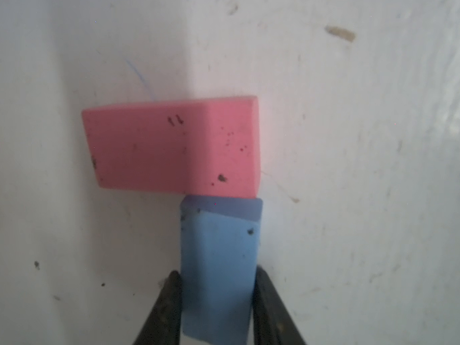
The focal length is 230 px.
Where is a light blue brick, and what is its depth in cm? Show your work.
Position in the image: (219, 240)
Edges: (180, 273), (255, 277)
Apparent span = sqrt((255 - 180)^2 + (277 - 273)^2) = 75 px
Real span ≈ 2.7 cm
Depth = focal length * real span / apparent span = 230 * 2.7 / 75 = 8.3 cm
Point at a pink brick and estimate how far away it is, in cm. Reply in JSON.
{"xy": [172, 146], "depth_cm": 7.2}
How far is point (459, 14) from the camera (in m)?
0.056
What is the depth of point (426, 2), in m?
0.057
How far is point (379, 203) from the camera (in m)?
0.074
